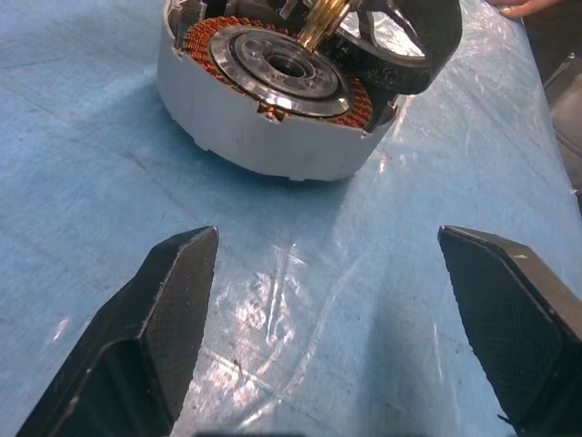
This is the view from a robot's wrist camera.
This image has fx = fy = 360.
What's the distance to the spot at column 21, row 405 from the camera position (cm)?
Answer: 7.3cm.
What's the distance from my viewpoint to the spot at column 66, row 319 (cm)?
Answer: 8.5cm.
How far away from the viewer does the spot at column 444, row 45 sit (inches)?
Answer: 5.5in.
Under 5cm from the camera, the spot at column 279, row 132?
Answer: No.
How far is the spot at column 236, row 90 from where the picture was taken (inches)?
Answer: 4.2in.
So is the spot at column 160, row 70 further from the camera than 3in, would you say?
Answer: Yes.
